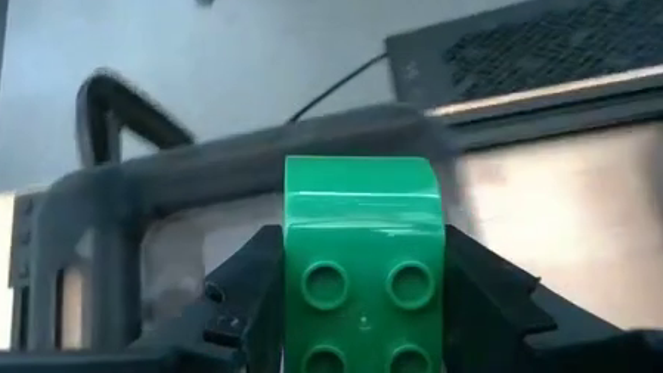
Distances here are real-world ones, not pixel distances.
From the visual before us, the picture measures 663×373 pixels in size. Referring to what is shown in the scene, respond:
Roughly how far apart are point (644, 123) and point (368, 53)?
101.8cm

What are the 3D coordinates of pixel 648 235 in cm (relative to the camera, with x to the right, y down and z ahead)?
(15.6, 2.4, 24.5)

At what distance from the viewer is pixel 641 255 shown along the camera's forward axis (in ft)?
0.80

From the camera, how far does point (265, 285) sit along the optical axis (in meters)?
0.08

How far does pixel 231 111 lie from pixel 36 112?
641mm

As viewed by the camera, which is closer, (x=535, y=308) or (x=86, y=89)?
(x=535, y=308)

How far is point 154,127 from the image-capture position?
342mm

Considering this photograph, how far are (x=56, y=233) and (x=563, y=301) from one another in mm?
274

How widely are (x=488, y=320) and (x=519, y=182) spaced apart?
0.21m

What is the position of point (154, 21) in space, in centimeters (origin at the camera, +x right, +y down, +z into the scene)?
(-53.2, -49.5, 138.6)

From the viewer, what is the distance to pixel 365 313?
91mm

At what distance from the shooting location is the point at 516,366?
0.06 meters

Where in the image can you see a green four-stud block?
(362, 205)

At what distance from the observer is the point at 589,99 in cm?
24.9

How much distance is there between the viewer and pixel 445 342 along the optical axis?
0.09 m

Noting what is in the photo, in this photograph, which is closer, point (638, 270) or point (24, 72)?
point (638, 270)

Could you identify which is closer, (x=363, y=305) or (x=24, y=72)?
(x=363, y=305)

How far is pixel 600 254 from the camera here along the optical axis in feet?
0.81
